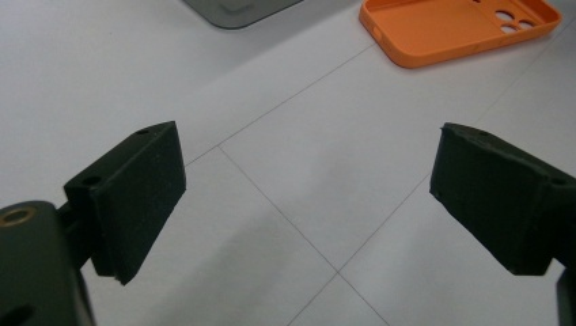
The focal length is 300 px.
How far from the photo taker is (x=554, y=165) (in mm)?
175

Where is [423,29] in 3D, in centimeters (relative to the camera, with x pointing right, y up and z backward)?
(10.9, 10.7, -23.4)

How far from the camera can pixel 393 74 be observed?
209mm

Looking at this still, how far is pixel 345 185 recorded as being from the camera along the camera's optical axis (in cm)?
15.9

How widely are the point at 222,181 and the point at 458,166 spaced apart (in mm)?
111

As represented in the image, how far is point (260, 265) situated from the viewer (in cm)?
13.3

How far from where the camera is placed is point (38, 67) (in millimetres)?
188

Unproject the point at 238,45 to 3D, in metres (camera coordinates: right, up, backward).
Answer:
(-0.035, 0.085, -0.212)

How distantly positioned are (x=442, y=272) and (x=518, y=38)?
211 mm

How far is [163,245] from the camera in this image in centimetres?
13.5

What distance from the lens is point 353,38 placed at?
22.6 centimetres

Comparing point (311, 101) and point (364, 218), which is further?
point (311, 101)

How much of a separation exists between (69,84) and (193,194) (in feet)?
0.374

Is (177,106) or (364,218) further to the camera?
(177,106)

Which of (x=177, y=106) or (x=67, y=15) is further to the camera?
(x=67, y=15)

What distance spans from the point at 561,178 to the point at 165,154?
9.7 cm

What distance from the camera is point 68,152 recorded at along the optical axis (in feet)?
0.514

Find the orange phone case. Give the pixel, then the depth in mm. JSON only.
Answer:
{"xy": [458, 26], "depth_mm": 239}
